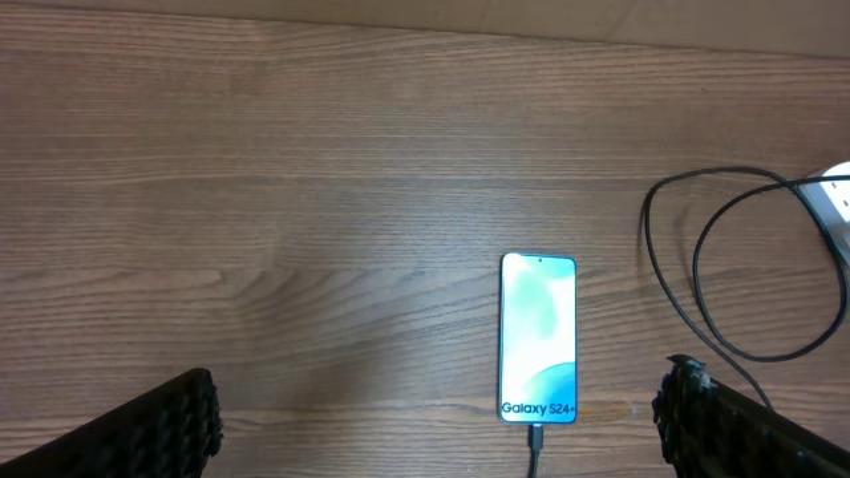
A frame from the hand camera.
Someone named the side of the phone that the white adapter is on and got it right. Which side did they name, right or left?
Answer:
Right.
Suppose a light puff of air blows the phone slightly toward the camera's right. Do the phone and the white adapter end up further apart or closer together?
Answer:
Closer together.
